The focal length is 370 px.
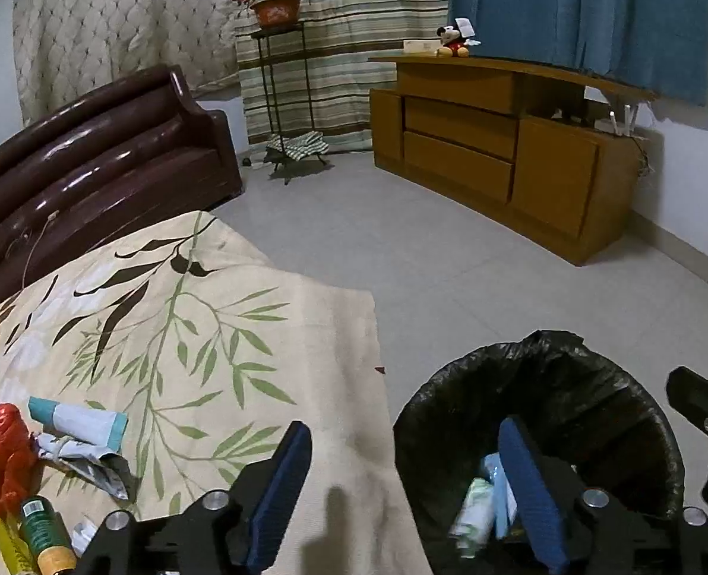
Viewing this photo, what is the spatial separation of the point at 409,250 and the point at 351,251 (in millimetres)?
219

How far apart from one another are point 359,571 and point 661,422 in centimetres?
27.3

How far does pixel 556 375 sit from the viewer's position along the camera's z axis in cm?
28.6

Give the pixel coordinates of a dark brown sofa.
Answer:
(79, 175)

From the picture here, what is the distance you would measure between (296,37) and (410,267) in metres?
1.642

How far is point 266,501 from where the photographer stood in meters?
0.073

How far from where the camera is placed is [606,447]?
0.248 meters

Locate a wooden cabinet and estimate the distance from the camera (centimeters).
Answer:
(495, 139), 125.3 centimeters

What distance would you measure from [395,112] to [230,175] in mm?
960

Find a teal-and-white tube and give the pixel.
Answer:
(79, 417)

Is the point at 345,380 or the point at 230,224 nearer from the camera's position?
the point at 345,380

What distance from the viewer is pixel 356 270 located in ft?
4.205

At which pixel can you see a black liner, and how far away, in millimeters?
(607, 377), 257 millimeters

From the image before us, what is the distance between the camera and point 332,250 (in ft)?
4.595

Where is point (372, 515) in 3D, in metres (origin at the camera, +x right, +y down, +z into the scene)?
(0.005, 0.089, 0.123)

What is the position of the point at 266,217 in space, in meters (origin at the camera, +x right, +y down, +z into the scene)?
(-0.431, -0.345, 1.735)

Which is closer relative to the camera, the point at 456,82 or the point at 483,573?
the point at 483,573

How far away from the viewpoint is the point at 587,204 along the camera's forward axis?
1014 mm

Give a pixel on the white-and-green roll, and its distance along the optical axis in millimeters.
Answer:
(474, 514), 269 millimeters

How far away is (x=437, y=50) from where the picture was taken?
138.2 cm

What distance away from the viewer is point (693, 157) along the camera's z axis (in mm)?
922

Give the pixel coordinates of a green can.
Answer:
(46, 540)

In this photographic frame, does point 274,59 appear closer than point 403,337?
No
